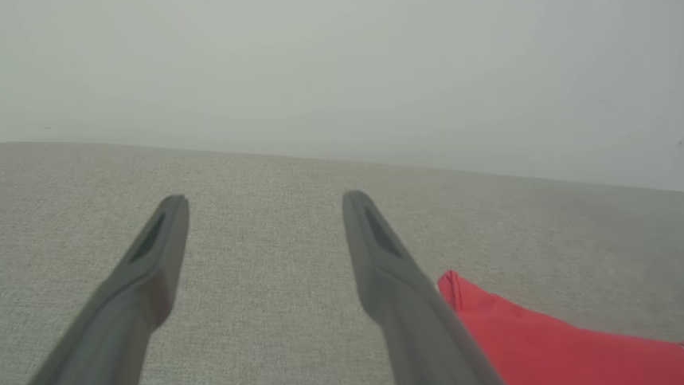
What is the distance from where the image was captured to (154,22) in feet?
1.760

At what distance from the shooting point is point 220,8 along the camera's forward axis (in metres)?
0.539

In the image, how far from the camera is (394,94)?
0.647m

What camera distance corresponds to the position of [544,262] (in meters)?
0.368

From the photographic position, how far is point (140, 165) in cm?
40.8

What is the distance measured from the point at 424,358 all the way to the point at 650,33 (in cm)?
81.0

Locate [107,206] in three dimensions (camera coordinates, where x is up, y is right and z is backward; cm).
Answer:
(-1.3, -21.1, -32.8)

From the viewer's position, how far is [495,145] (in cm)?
72.7

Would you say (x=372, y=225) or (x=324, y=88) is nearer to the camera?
(x=372, y=225)

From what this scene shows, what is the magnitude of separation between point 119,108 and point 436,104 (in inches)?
20.65

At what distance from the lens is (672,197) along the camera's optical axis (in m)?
0.562

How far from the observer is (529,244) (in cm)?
38.9

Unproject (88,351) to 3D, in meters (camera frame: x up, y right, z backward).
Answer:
(-0.025, -0.040, -0.057)

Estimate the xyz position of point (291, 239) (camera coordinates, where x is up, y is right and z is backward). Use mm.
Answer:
(-40, -43, -333)

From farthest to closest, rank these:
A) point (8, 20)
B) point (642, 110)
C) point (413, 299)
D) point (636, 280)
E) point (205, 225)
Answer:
point (642, 110) > point (8, 20) > point (636, 280) > point (205, 225) > point (413, 299)

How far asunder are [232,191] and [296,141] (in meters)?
0.290

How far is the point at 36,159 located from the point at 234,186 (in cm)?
23.2

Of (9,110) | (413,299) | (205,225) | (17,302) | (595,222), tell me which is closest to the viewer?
(413,299)

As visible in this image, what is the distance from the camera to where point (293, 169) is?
45.8 cm

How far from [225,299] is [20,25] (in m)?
0.572

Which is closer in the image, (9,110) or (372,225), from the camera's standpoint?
(372,225)

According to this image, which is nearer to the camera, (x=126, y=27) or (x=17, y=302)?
(x=17, y=302)

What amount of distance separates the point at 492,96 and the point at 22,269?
67.1 cm
